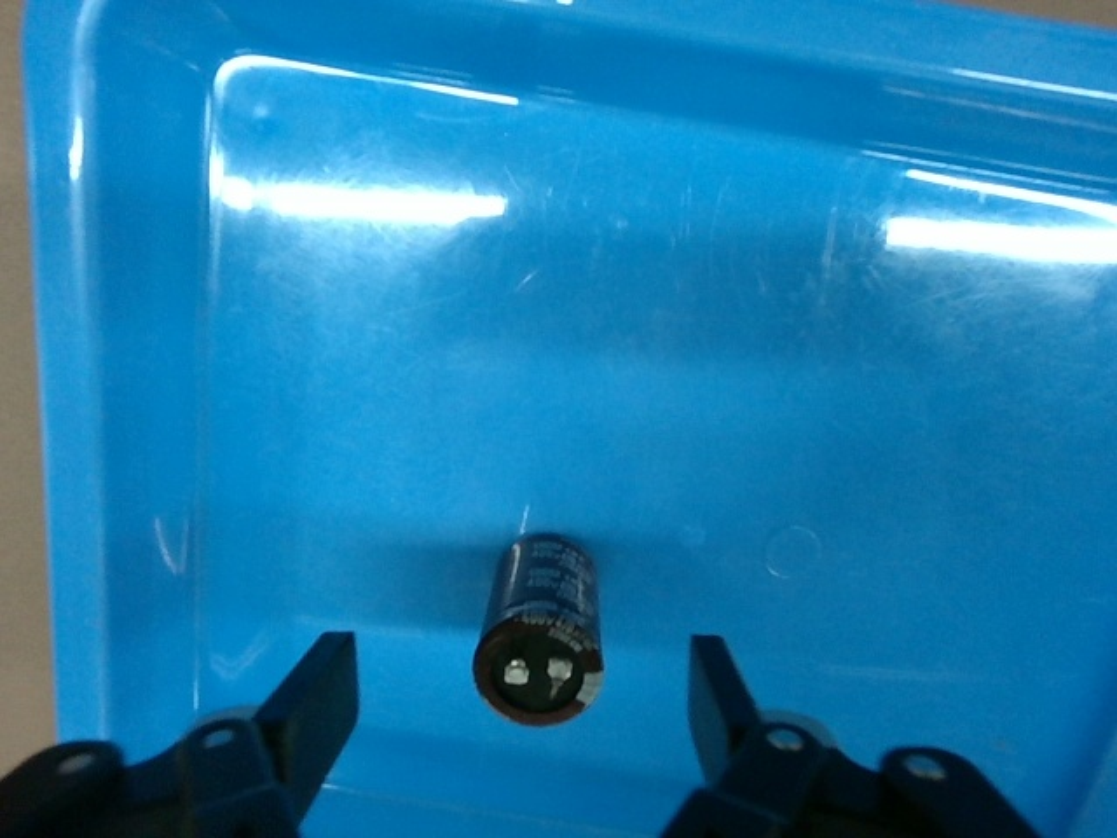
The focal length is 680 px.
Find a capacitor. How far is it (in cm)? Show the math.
Pixel: (543, 625)
Edges: (482, 629), (599, 629)
Apparent size = 599 - 482 = 117 px
True size ≈ 2.8 cm
Depth = focal length · true size / apparent size = 680 · 2.8 / 117 = 16.3 cm
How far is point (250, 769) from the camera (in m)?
0.099
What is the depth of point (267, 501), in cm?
19.3
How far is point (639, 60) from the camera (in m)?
0.146
